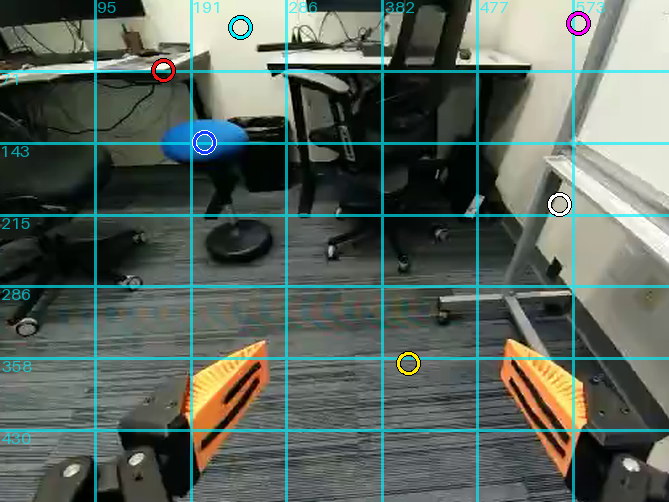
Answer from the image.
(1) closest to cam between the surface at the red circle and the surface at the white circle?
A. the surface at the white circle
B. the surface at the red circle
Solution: A
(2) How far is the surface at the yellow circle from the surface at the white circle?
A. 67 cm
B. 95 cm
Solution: B
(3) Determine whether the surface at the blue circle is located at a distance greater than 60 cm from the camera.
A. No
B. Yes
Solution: B
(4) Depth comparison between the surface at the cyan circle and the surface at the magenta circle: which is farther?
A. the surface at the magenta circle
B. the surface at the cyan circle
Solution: B
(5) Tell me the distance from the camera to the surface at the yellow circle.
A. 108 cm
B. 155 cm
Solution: A
